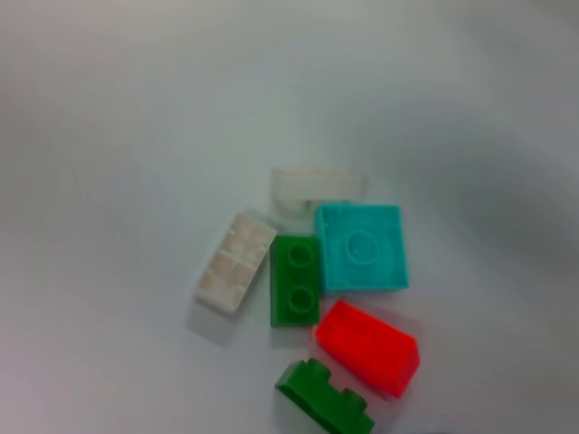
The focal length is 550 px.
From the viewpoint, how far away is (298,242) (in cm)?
19.4

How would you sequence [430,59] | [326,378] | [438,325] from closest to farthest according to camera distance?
[326,378], [438,325], [430,59]

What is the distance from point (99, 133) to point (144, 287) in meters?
0.06

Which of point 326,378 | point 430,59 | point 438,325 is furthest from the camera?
point 430,59

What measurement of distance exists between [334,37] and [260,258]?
0.11 metres

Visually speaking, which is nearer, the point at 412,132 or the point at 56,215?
the point at 56,215

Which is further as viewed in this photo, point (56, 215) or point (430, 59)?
point (430, 59)

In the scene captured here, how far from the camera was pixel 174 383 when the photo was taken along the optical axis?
0.18 m

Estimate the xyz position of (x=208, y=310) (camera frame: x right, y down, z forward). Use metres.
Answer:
(-0.030, 0.031, 0.188)

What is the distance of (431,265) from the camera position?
0.699 ft

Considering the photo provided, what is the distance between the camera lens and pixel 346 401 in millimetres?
178

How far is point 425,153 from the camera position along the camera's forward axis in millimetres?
228

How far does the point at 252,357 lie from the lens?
18.7 cm

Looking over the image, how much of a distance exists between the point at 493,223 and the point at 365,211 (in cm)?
5.9

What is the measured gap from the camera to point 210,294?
181 mm

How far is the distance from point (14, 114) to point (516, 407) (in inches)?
8.19

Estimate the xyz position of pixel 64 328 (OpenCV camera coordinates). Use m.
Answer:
(-0.073, 0.034, 0.176)

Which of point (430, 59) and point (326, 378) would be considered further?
point (430, 59)

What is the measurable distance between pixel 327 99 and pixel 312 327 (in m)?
0.09

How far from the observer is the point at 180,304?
0.612 feet

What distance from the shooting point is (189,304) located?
7.37 inches

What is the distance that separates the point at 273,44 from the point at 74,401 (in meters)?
0.15

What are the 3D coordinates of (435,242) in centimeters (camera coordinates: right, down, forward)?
(5.5, 0.9, 21.7)
